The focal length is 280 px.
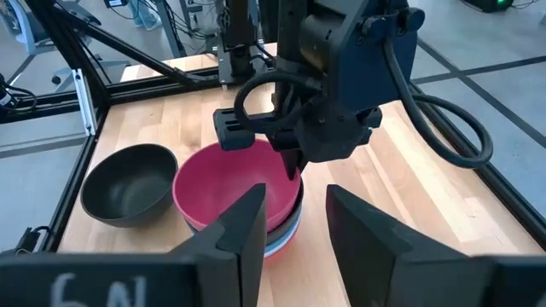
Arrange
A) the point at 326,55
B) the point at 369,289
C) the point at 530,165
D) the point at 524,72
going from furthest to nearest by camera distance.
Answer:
the point at 524,72 > the point at 530,165 > the point at 326,55 > the point at 369,289

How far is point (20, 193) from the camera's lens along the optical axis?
1.658 m

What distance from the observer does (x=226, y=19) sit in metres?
0.593

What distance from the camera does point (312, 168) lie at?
1.695 ft

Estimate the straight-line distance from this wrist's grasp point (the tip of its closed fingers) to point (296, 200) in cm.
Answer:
22.7

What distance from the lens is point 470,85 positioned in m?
2.063

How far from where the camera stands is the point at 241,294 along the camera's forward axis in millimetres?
63

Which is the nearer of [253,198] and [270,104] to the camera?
[253,198]

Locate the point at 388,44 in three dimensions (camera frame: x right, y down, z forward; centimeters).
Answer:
(7.4, -6.8, 17.4)

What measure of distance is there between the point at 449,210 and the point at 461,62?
2.428 m

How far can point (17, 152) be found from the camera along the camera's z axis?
1930 mm

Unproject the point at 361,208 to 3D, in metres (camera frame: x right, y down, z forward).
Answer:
(0.027, 0.017, 0.082)

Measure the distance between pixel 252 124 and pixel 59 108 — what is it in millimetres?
688

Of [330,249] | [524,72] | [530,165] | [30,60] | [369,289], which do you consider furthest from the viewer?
[30,60]

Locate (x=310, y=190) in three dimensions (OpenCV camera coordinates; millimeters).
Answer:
(66, 68, 483)

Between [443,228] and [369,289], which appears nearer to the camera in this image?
[369,289]

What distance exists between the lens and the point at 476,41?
98.54 inches

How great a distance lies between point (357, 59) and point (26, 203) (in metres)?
2.108

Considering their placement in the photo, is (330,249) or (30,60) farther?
(30,60)

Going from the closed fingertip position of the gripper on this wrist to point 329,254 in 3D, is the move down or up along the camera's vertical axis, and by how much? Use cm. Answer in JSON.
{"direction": "down", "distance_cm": 13.2}

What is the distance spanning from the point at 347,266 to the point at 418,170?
47.5cm

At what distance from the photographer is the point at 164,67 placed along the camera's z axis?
676 millimetres

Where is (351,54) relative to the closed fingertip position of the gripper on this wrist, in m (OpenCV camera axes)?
(0.039, -0.080, 0.063)

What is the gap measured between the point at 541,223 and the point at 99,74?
0.981 metres

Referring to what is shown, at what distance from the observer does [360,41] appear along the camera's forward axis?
0.170 metres

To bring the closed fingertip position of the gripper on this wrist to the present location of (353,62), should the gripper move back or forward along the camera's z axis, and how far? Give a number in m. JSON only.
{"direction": "forward", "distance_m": 0.066}

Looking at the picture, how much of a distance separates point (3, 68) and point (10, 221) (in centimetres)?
201.1
